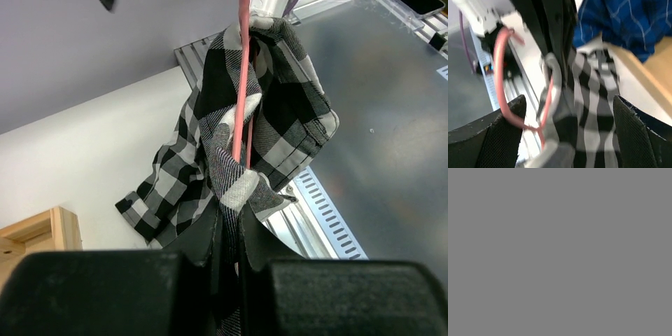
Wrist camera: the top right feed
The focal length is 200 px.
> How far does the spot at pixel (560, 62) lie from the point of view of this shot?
23.2 centimeters
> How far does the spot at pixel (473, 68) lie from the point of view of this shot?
69.9 centimeters
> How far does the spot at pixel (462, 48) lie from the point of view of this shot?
76.6 centimeters
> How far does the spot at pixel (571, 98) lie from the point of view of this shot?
22.4 centimeters
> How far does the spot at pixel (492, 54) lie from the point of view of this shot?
63.9 centimeters
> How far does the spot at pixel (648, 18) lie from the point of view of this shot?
50.8 centimeters
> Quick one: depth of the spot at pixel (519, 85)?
63.9 centimeters
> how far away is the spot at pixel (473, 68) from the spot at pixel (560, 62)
55.4 centimeters
